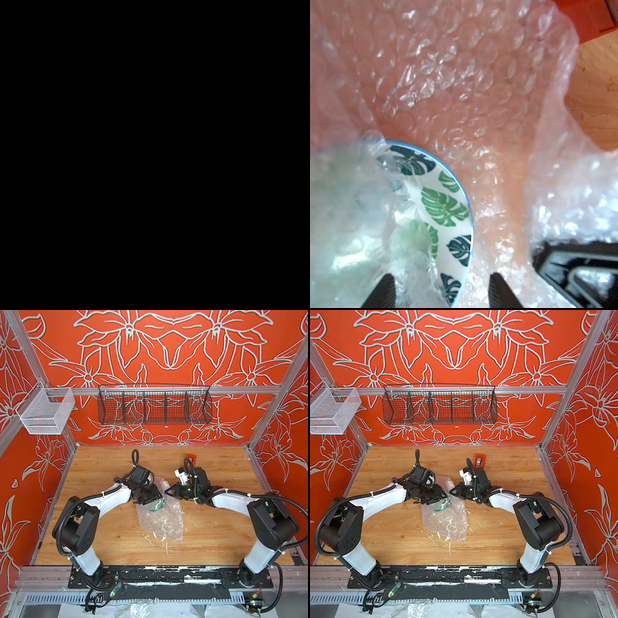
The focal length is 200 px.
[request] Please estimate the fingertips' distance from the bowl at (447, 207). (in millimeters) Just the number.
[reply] 66
